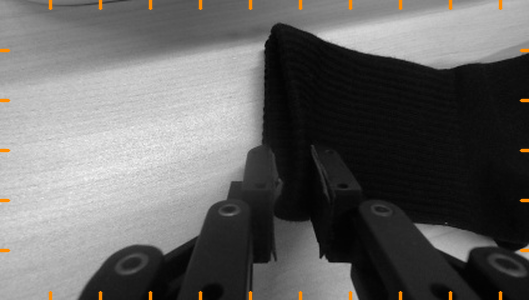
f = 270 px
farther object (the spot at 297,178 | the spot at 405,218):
The spot at 297,178.
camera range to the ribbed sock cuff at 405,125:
11.3 cm.
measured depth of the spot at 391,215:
6.7 cm.
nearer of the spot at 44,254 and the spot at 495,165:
The spot at 44,254.
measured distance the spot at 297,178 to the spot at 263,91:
4.0 cm.
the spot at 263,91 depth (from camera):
11.2 cm.
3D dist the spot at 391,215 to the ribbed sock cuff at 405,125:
6.0 cm.
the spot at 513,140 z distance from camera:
12.6 cm.
